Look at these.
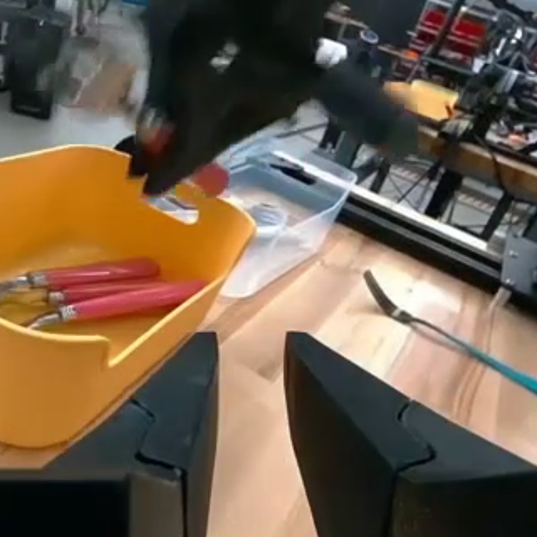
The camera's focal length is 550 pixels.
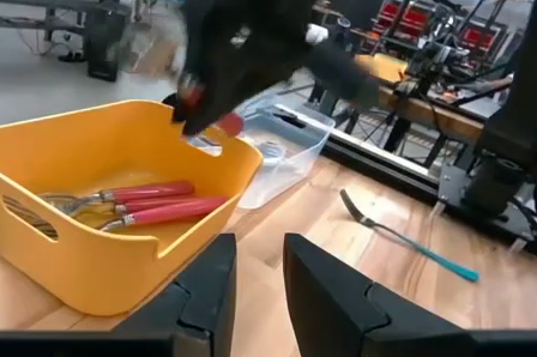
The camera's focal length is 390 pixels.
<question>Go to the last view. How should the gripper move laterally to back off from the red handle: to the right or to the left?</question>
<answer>right</answer>
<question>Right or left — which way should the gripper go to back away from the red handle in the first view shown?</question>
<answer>right</answer>
